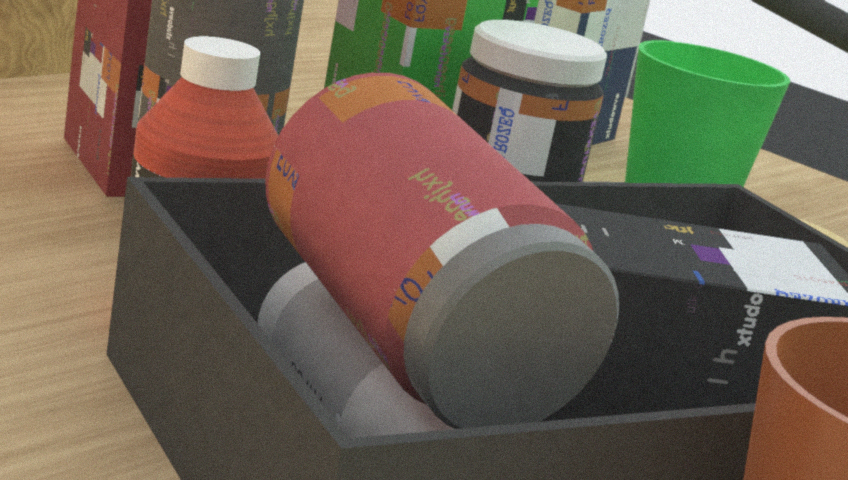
What depth does the camera see the jar at column 441, row 253 at?
(A) 423 millimetres
(B) 101 millimetres
(C) 207 millimetres
(D) 50 millimetres
Answer: (A)
The cup at column 699, row 114 — depth?
(A) 3349 millimetres
(B) 389 millimetres
(C) 797 millimetres
(D) 1633 millimetres
Answer: (C)
Seen from the camera, which is farther off, point column 239, row 474 or point column 746, row 336?
(A) point column 239, row 474
(B) point column 746, row 336
Answer: (B)
Give me the depth of point column 252, row 295.
(A) 325 millimetres
(B) 580 millimetres
(C) 102 millimetres
(D) 183 millimetres
Answer: (B)
Tell me the distance from the viewpoint to point column 368, row 166.
(A) 151 millimetres
(B) 318 millimetres
(C) 461 millimetres
(D) 219 millimetres
Answer: (C)
How distant is point column 744, row 127 from the cup at column 699, row 114?
(A) 28 millimetres
(B) 60 millimetres
Answer: (A)
